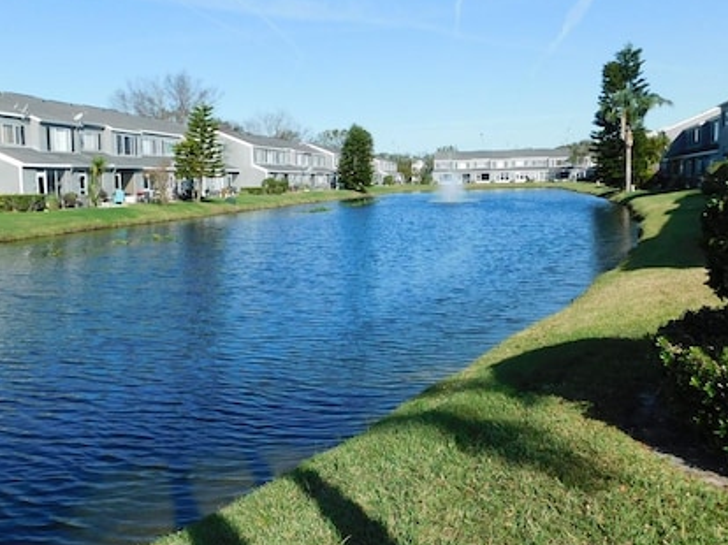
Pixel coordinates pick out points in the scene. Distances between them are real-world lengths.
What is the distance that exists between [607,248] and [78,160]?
41204 millimetres

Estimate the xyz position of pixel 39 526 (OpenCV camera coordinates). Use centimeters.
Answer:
(-346, 272, 787)

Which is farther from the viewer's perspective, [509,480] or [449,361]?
[449,361]

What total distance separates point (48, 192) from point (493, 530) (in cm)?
5333

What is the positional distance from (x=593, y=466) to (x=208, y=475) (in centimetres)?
464

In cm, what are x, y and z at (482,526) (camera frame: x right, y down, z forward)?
(87, 189, 576)

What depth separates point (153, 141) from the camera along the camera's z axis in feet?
252

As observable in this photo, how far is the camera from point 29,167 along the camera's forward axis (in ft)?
163

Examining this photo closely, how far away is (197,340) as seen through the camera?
16835 mm

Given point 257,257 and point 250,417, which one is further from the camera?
point 257,257

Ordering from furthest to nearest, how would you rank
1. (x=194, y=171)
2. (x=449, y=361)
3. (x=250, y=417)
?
(x=194, y=171) > (x=449, y=361) > (x=250, y=417)

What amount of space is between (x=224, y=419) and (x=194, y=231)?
37334 millimetres

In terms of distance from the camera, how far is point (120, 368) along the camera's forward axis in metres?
14.3

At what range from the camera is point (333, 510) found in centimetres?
640

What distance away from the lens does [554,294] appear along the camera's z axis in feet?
73.4

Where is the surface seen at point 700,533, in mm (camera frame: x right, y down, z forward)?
(2285, 1786, 5431)

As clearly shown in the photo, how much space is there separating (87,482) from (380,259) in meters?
23.8

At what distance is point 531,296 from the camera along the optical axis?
874 inches

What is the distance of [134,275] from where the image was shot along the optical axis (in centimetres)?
2696

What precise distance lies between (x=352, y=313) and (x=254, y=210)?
5300 centimetres

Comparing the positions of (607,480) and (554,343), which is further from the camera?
(554,343)

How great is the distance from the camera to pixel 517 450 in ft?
23.8

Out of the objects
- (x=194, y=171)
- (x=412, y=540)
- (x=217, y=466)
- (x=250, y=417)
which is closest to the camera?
(x=412, y=540)
